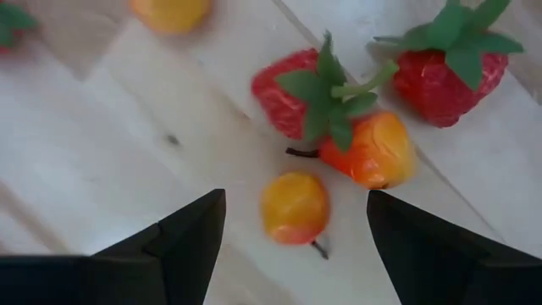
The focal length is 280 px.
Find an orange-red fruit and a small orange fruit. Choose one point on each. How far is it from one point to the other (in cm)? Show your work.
Orange-red fruit: pixel (373, 152), depth ≈ 9.4 cm
Small orange fruit: pixel (293, 207), depth ≈ 10.4 cm
Gap in the image plane ≈ 3.4 cm
Depth gap = 10.4 − 9.4 = 1.0 cm
Distance = √(gap in the image plane² + depth gap²) = √(3.4² + 1.0²) = 3.5 cm
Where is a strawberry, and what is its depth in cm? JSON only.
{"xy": [292, 102], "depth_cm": 8.9}
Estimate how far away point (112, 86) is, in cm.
12.8
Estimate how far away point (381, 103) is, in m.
0.115
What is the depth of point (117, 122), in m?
0.131
